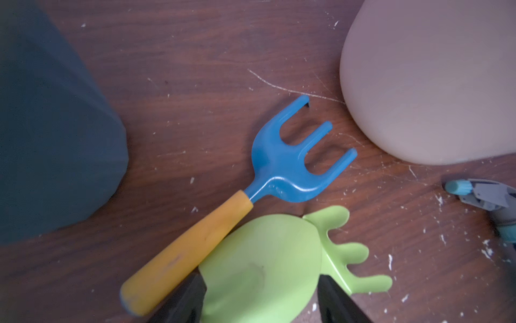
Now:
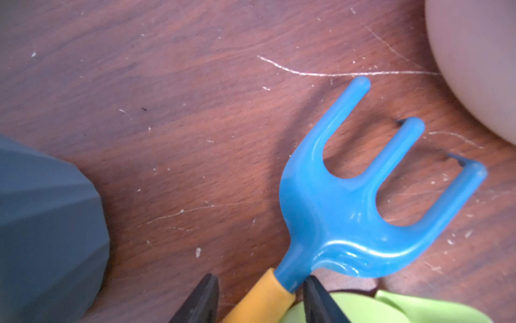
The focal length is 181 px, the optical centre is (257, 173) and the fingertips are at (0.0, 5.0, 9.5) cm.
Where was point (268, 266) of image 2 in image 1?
[239, 189]
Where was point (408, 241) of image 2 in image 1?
[317, 182]
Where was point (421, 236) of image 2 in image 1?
[324, 180]
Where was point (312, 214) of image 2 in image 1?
[270, 160]
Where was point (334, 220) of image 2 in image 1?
[280, 165]
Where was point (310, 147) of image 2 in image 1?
[273, 125]
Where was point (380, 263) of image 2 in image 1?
[301, 193]
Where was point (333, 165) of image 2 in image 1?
[285, 140]
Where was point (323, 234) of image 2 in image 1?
[273, 172]
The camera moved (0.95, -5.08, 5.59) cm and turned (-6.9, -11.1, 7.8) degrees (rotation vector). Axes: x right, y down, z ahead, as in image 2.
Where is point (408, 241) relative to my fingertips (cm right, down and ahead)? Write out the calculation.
Same point in image 1: (317, 182)
Lens distortion: small
Without the rotation = (317, 182) rotated by (6.9, 11.1, -7.8) degrees = (359, 148)
Parallax in y = 148 - 241 = -93 px
Pixels from centre = 148 - 173 = -25 px
Depth = (focal length × move down - pixels from centre × move ahead) / parallax = (181 × (-5.08) - (-25) × 5.59) / (-93) = (-919.48 - (-139.75)) / (-93) = -779.73 / (-93) = 8.4 cm
Right of the camera ≈ 7.0 cm
Down from the camera ≈ 2.9 cm
Offset = (right, down, depth) - fingertips = (7.0, 2.9, 8.4) - (0.0, 5.0, 9.5) = (7.0, -2.1, -1.1) cm
Between the fingers? no
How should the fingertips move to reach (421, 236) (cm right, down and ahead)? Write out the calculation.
Same point in image 1: (324, 180)
Lens distortion: small
Without the rotation = (324, 180) rotated by (6.9, 11.1, -7.8) degrees = (367, 145)
Parallax in y = 145 - 236 = -91 px
Pixels from centre = 145 - 173 = -28 px
Depth = (focal length × move down - pixels from centre × move ahead) / parallax = (181 × (-5.08) - (-28) × 5.59) / (-91) = (-919.48 - (-156.52)) / (-91) = -762.96 / (-91) = 8.4 cm
Right of the camera ≈ 7.6 cm
Down from the camera ≈ 2.7 cm
Offset = (right, down, depth) - fingertips = (7.6, 2.7, 8.4) - (0.0, 5.0, 9.5) = (7.6, -2.3, -1.1) cm
Between the fingers? no
